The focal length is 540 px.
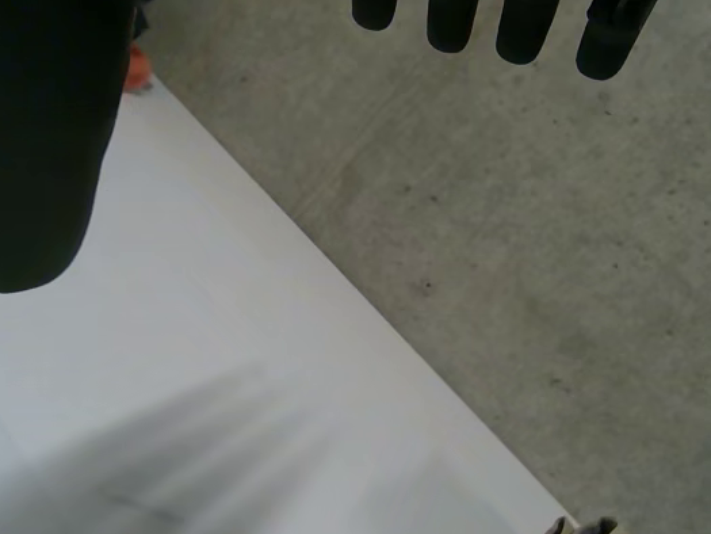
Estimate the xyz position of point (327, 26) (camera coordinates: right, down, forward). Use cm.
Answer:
(-4.2, -34.9, 75.7)

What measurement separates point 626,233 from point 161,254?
0.53m

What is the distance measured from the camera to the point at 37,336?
0.30 m

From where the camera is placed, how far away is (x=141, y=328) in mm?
368

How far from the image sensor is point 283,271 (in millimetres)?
618

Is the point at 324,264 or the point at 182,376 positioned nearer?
the point at 182,376

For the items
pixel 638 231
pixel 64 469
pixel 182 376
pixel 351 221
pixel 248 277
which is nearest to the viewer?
pixel 64 469

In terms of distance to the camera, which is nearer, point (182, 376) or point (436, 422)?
point (182, 376)

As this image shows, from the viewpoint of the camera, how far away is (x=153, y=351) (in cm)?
35.9

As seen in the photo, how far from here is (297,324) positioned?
0.54m

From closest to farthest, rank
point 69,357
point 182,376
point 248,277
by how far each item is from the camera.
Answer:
point 69,357, point 182,376, point 248,277

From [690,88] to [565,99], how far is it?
137 millimetres

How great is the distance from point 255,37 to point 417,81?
0.882 feet

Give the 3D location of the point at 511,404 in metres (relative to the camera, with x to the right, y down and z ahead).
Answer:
(0.204, 0.179, 0.707)

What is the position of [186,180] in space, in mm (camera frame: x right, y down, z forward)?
(-196, -100, 613)

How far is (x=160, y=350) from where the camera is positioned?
1.195 feet

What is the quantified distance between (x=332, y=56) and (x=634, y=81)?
1.310 feet

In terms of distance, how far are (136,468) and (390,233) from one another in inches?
20.29

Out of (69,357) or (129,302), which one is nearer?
(69,357)

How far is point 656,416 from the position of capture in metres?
0.65

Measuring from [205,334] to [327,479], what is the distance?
141 mm

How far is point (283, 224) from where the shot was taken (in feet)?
2.47

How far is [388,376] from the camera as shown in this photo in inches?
23.88
